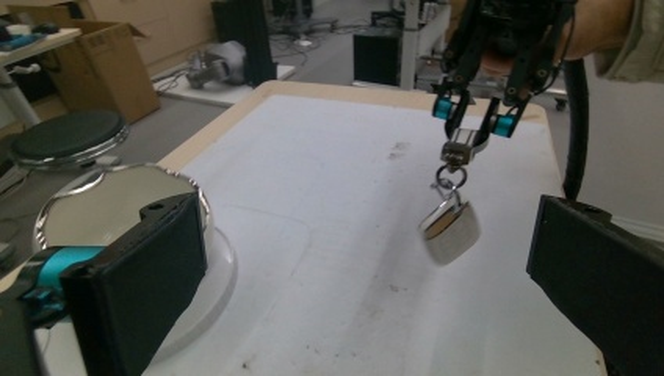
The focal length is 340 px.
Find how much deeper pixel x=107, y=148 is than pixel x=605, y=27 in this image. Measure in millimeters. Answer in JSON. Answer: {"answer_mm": 771}
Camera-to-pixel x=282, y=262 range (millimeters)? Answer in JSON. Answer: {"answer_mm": 355}
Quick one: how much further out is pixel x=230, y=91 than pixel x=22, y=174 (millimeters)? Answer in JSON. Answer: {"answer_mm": 637}
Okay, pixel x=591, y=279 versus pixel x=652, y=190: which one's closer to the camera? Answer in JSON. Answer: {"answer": "pixel x=591, y=279"}
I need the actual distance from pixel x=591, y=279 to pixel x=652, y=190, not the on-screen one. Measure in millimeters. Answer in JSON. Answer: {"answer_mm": 1718}
